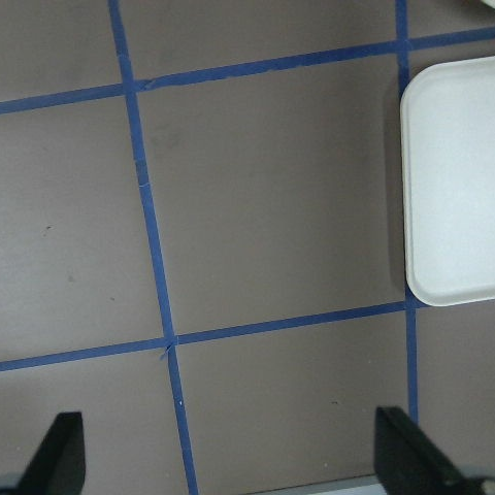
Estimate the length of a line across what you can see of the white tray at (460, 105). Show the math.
Real size ~ 22.3 cm
Edge pixels: (459, 62), (459, 302)
Size in pixels = 302 - 62 = 240 px
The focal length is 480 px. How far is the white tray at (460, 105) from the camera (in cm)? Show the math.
Distance = focal length * real size / size in pixels = 480 * 22.3 / 240 = 44.6 cm
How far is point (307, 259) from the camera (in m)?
0.456
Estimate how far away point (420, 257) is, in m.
0.458
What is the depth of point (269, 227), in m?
0.448
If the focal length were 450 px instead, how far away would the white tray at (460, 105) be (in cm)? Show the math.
Distance = focal length * real size / size in pixels = 450 * 22.3 / 240 = 41.8 cm
